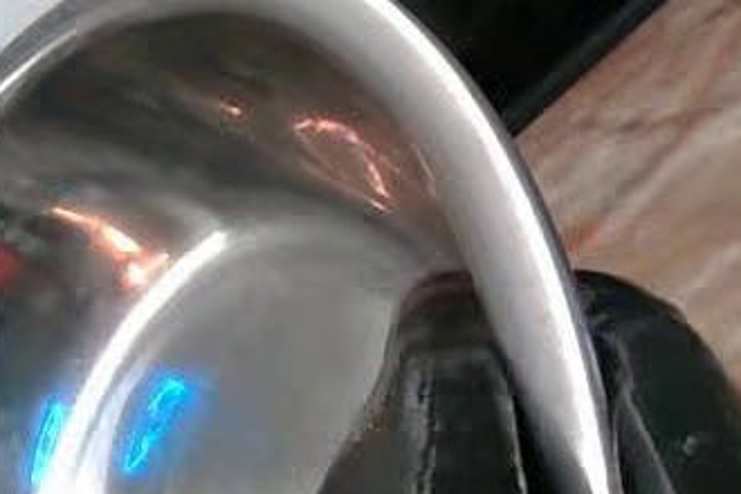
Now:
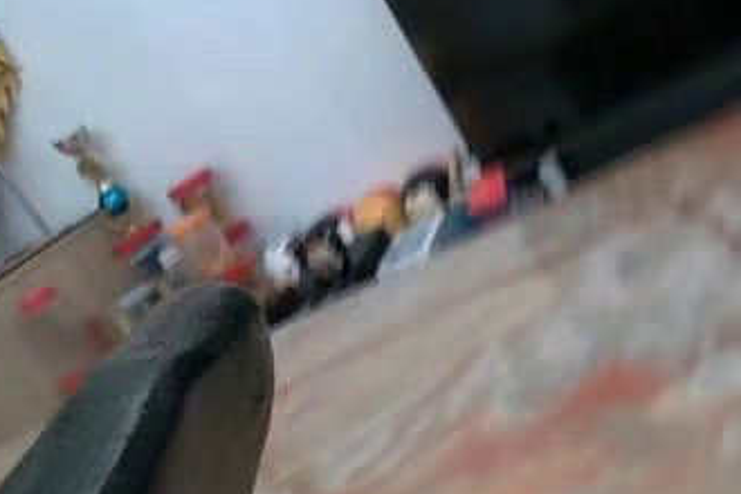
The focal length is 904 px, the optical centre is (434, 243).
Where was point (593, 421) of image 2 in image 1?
hidden
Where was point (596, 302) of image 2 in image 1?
hidden
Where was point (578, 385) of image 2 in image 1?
hidden
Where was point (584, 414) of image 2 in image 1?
hidden
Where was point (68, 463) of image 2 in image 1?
on the gripper
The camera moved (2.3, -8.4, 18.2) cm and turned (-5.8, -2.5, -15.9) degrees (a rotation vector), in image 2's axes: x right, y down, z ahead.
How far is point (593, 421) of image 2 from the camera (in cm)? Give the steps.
Same point in image 1: hidden, so can't triangulate
Depth ≈ 44.0 cm
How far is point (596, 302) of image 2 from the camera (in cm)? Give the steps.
Same point in image 1: hidden, so can't triangulate
Depth ≈ 56.4 cm
